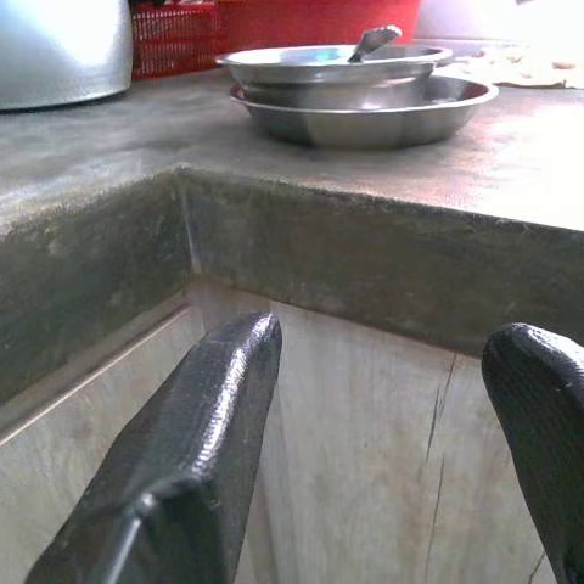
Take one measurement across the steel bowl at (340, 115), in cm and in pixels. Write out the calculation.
True size ≈ 14.3 cm
Edges: (254, 120), (474, 108)
Apparent size = √((474 − 254)² + (120 − 108)²) = 220 px
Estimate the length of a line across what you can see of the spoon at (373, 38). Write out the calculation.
True size ≈ 3.3 cm
Edges: (353, 52), (394, 25)
Apparent size = √((394 − 353)² + (52 − 25)²) = 49 px
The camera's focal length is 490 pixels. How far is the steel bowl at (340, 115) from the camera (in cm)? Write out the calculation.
Depth = focal length × true size / apparent size = 490 × 14.3 / 220 = 31.9 cm
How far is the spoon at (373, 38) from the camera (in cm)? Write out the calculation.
Depth = focal length × true size / apparent size = 490 × 3.3 / 49 = 33.0 cm
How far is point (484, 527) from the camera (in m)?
0.365
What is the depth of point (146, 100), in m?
0.499
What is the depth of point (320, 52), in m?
0.411
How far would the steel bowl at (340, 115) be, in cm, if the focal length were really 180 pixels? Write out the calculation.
Depth = focal length × true size / apparent size = 180 × 14.3 / 220 = 11.7 cm
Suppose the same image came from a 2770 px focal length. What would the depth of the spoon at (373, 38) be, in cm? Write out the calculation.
Depth = focal length × true size / apparent size = 2770 × 3.3 / 49 = 186.6 cm
